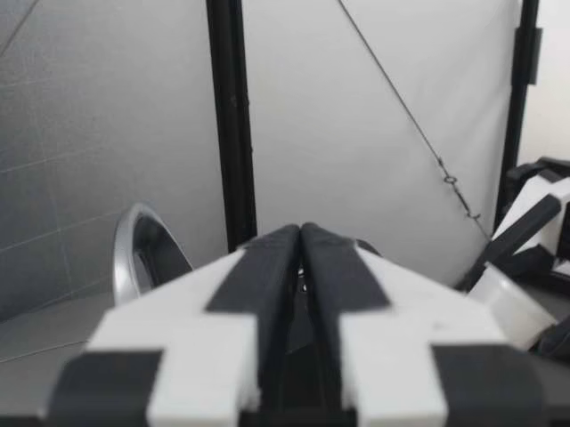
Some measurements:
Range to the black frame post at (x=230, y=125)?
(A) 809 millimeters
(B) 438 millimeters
B
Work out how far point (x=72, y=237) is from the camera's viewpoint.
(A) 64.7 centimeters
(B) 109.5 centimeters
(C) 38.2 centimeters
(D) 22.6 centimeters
C
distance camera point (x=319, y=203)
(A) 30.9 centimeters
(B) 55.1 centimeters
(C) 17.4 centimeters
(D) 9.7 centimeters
B
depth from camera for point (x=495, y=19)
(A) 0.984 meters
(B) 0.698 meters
B
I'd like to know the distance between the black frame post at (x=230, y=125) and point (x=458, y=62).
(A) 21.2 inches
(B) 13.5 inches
B
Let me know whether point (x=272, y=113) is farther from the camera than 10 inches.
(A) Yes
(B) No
A
